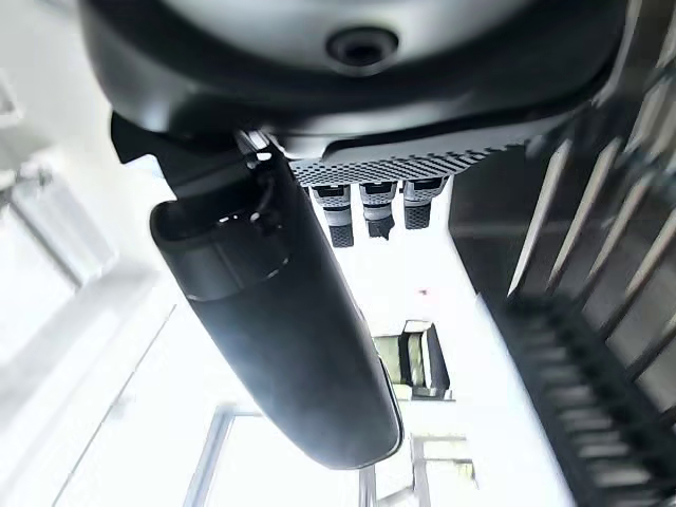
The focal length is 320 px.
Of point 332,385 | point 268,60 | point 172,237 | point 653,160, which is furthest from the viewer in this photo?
point 653,160

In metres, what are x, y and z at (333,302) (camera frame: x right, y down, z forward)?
(-0.001, 0.010, 0.083)

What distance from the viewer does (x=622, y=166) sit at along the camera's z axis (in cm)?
22.1

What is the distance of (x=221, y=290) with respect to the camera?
0.07m

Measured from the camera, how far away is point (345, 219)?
171mm

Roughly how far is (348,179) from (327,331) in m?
0.05

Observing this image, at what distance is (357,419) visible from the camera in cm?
10.0

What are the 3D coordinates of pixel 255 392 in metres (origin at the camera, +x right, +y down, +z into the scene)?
(-0.023, 0.035, 0.087)

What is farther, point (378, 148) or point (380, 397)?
point (380, 397)

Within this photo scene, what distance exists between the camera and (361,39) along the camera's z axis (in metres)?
0.05

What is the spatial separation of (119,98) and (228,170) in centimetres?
1.9

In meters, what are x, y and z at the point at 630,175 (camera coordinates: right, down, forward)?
(0.199, -0.061, 0.217)

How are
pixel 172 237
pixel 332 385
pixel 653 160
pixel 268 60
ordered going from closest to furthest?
pixel 268 60 → pixel 172 237 → pixel 332 385 → pixel 653 160

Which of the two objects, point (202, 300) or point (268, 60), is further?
point (202, 300)

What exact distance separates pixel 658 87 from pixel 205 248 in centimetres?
27.6

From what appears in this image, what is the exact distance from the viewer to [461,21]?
0.04m

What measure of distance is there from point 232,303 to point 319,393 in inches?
1.45

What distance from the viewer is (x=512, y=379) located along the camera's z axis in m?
0.30

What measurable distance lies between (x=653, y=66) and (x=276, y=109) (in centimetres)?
25.7

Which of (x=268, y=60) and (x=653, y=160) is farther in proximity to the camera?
(x=653, y=160)

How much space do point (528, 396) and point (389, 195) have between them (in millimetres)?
230

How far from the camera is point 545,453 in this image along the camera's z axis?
23.8cm

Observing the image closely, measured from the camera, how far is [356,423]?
100mm
